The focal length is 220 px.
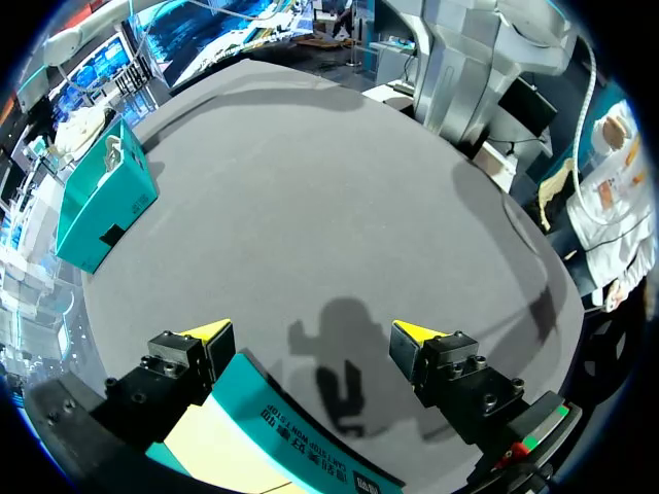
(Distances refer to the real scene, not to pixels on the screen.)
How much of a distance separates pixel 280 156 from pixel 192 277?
288mm

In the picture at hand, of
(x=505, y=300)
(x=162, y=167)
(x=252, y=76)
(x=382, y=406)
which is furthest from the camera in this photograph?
(x=252, y=76)

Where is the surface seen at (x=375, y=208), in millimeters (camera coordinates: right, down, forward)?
(90, -65, 361)

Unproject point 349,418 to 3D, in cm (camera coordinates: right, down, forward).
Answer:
(3.8, 24.3, 23.6)

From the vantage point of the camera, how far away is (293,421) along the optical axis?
8.15 inches

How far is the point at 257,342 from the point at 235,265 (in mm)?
127

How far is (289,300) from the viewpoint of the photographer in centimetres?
30.7

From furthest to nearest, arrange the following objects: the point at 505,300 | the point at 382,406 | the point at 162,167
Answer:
1. the point at 162,167
2. the point at 505,300
3. the point at 382,406

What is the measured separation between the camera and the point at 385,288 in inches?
12.15

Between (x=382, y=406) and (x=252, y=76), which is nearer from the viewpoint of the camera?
(x=382, y=406)

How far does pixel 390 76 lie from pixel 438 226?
116.6cm

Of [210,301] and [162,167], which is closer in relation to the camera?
[210,301]

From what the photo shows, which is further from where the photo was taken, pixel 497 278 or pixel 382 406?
pixel 497 278

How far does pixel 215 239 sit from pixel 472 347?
1.243 feet

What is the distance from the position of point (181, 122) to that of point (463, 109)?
0.968 m

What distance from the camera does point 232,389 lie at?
0.173 metres

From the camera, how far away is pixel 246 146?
1.427 ft

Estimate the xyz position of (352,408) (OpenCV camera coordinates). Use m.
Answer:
(0.042, 0.227, 0.242)

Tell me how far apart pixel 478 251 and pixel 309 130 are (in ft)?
1.426

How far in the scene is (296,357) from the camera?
0.901 feet

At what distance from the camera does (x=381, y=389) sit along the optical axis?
0.826ft

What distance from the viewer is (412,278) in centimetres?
31.3

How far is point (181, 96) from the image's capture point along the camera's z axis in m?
0.623
